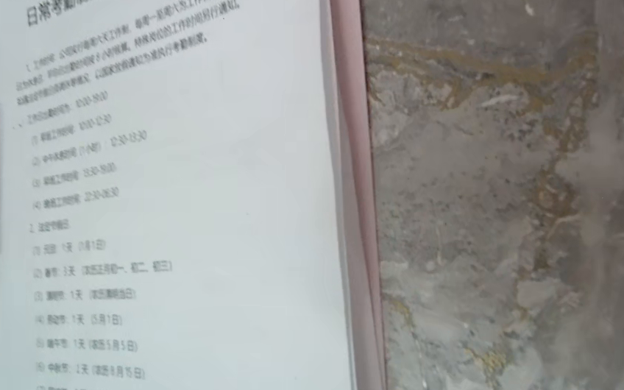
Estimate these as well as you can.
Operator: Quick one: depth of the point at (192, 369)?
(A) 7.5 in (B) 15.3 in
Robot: A
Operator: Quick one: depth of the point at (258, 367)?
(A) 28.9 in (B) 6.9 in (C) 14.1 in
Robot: B
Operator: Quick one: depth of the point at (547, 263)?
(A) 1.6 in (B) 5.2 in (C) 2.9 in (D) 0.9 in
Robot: B
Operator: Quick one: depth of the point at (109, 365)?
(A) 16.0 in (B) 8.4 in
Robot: B
